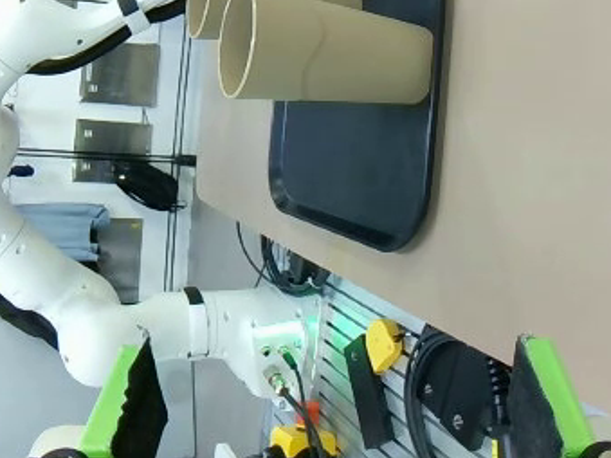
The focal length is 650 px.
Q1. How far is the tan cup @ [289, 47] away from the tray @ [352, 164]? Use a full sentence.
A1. Measured in 3D, the distance from the tan cup @ [289, 47] to the tray @ [352, 164] is 21.1 centimeters.

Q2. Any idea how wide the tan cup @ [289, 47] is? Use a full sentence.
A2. The breadth of the tan cup @ [289, 47] is about 7.2 centimeters.

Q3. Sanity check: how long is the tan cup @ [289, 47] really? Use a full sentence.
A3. The longest side of the tan cup @ [289, 47] is approximately 16.7 centimeters.

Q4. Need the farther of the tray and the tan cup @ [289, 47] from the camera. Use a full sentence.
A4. Between the tray and the tan cup @ [289, 47], the greater distance from the camera belongs to the tray.

